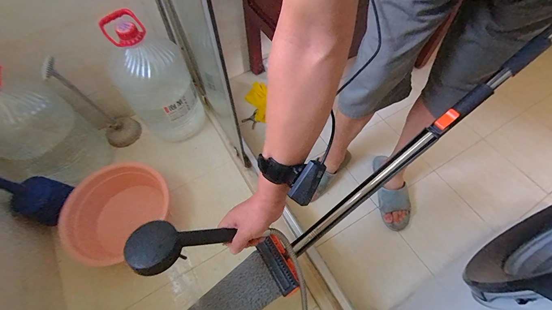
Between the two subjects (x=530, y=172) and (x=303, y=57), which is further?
(x=530, y=172)

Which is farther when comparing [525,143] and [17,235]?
[525,143]

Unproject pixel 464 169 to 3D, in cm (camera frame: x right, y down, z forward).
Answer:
(79.1, 6.2, 108.6)

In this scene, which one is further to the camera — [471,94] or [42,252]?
[42,252]

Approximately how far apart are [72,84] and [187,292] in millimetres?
800

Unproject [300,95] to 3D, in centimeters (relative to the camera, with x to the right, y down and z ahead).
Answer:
(3.1, -7.7, 33.3)

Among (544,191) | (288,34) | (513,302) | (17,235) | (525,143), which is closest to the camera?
(288,34)

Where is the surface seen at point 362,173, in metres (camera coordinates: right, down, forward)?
(0.359, 0.079, 1.077)

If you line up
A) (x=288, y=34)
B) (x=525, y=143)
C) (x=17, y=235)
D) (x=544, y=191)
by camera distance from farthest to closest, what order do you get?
(x=525, y=143)
(x=544, y=191)
(x=17, y=235)
(x=288, y=34)

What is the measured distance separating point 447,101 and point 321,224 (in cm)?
46.4

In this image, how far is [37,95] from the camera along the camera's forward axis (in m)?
0.79

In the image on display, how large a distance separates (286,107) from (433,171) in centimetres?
97.3

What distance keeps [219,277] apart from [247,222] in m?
0.52

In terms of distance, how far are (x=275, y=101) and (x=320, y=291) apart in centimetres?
65.9

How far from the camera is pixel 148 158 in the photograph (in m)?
1.06

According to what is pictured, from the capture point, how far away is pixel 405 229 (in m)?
0.94

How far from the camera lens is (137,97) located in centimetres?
89.0

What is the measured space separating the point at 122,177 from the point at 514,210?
1486 millimetres

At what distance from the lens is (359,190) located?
56.8 centimetres

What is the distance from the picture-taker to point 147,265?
1.310ft

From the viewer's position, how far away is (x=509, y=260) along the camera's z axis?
0.57 metres

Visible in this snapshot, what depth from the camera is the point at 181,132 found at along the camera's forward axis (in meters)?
1.06

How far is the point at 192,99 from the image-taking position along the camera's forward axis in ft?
3.29
